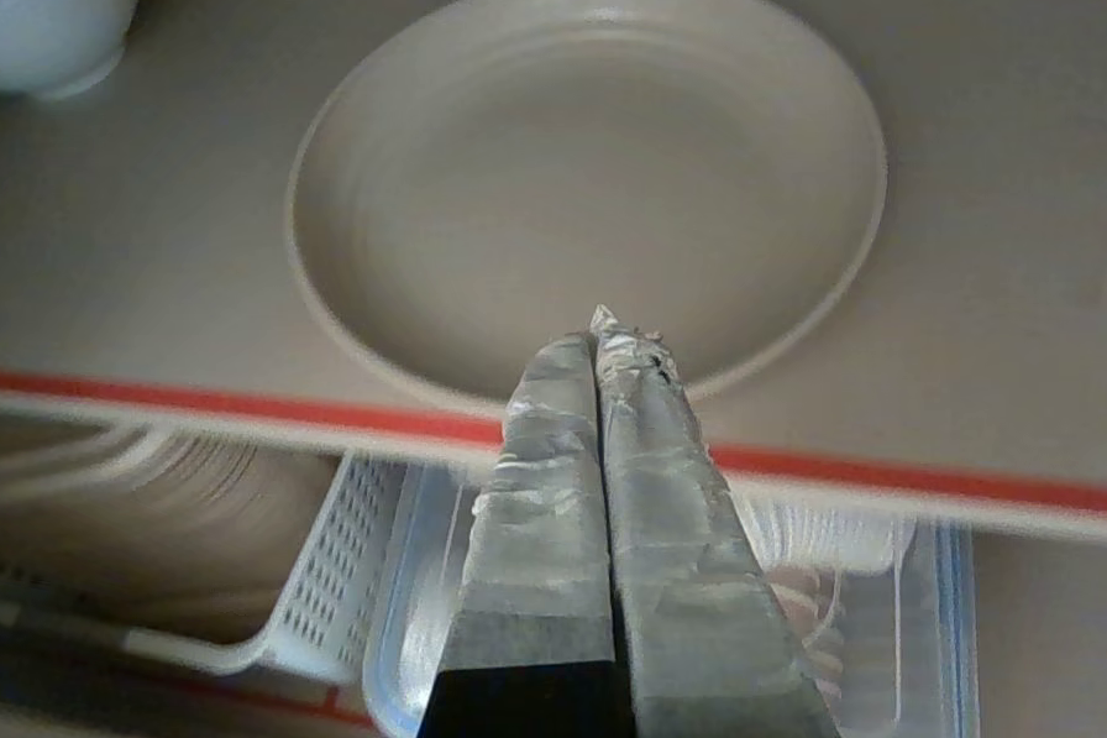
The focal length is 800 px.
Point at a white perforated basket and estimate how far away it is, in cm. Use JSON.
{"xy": [308, 643], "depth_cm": 52.2}
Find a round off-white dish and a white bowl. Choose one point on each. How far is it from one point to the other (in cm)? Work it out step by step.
Round off-white dish: pixel (599, 142), depth ≈ 30.8 cm
White bowl: pixel (33, 43), depth ≈ 33.5 cm
Offset across the image ≈ 24.3 cm
Depth offset = 33.5 - 30.8 = 2.7 cm
Straight-line distance = √(offset across the image² + depth offset²) = √(24.3² + 2.7²) = 24.4 cm
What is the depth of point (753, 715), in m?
0.069
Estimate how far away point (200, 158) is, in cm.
34.1
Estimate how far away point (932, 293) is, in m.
0.260
